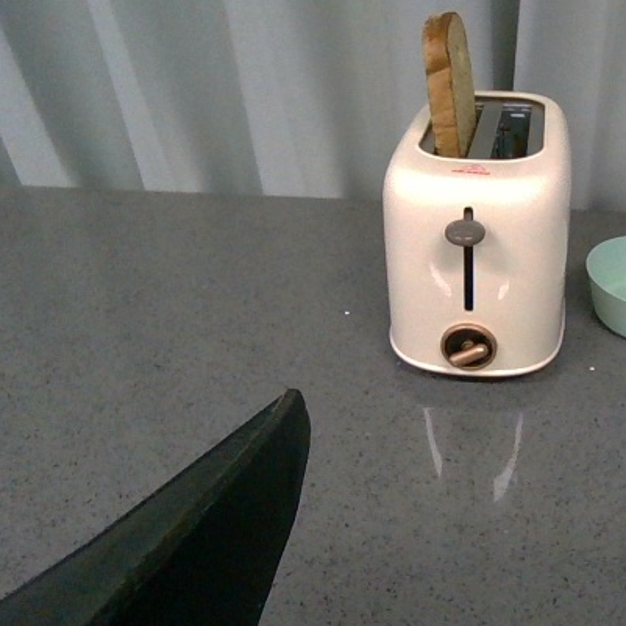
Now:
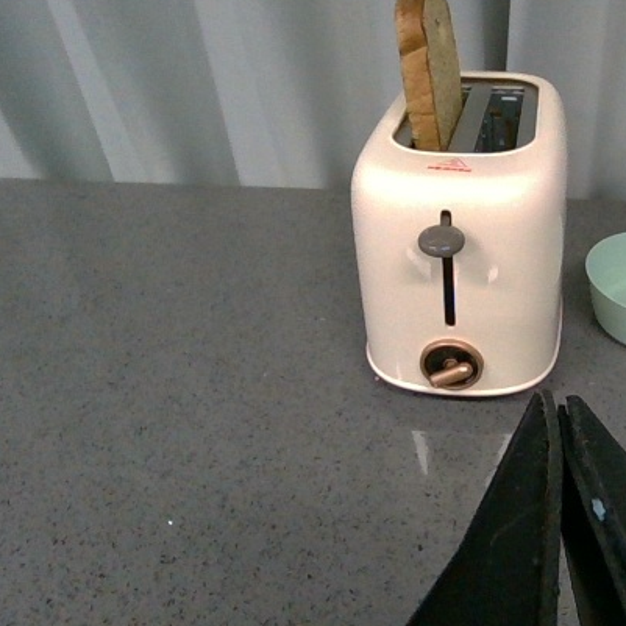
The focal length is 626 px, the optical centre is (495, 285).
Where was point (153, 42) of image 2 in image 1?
[189, 62]
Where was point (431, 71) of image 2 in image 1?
[453, 89]
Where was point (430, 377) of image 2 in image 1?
[449, 357]
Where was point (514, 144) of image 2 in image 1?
[524, 153]
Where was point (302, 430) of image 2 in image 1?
[333, 405]
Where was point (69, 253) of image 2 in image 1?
[108, 254]
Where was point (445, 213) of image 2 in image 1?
[468, 209]
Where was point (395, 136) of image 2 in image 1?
[420, 144]
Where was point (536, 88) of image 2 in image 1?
[542, 105]
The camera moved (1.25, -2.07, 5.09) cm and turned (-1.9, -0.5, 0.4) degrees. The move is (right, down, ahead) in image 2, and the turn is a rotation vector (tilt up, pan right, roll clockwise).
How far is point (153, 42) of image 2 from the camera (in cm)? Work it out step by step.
In image 1: (189, 62)
Lens distortion: small
With the camera's turn undone = (189, 62) rotated by (1.9, 0.5, -0.4) degrees = (190, 41)
Shift in x = 190 − 153 = 37 px
Pixels from centre = 190 − 495 = -305 px
Depth = (focal length × move right − pixels from centre × move ahead) / shift = (626 × 1.25 − (-305) × 5.09) / 37 = (782.5 − (-1552.45)) / 37 = 2334.95 / 37 = 63.1 cm
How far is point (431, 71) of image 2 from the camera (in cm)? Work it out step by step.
In image 1: (453, 89)
Lens distortion: small
With the camera's turn undone = (453, 89) rotated by (1.9, 0.5, -0.4) degrees = (457, 66)
Shift in x = 457 − 431 = 26 px
Pixels from centre = 457 − 495 = -38 px
Depth = (focal length × move right − pixels from centre × move ahead) / shift = (626 × 1.25 − (-38) × 5.09) / 26 = (782.5 − (-193.42)) / 26 = 975.92 / 26 = 37.5 cm
